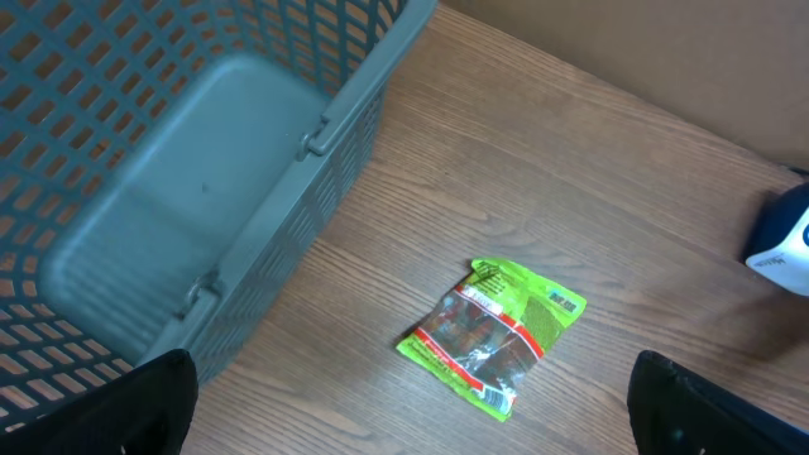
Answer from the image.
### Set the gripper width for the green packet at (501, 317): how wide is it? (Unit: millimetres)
About 120 millimetres.

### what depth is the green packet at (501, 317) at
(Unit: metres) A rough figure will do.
It's 0.44 metres away.

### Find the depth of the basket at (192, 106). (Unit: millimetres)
The basket at (192, 106) sits about 508 millimetres away.

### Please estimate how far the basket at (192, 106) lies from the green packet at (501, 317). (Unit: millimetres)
roughly 449 millimetres

